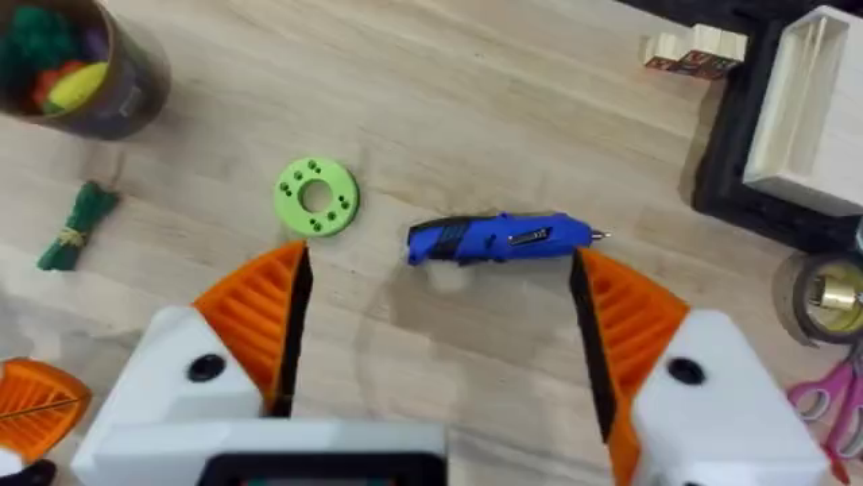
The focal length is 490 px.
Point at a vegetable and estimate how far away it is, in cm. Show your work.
Pixel: (80, 224)
Edge pixels: (56, 269), (104, 187)
Apparent size = √((104 - 56)² + (269 - 187)²) = 95 px
True size ≈ 9.6 cm
Depth = focal length × true size / apparent size = 490 × 9.6 / 95 = 49.5 cm
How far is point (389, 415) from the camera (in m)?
0.545
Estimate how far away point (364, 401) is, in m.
0.544
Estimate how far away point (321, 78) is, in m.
0.565
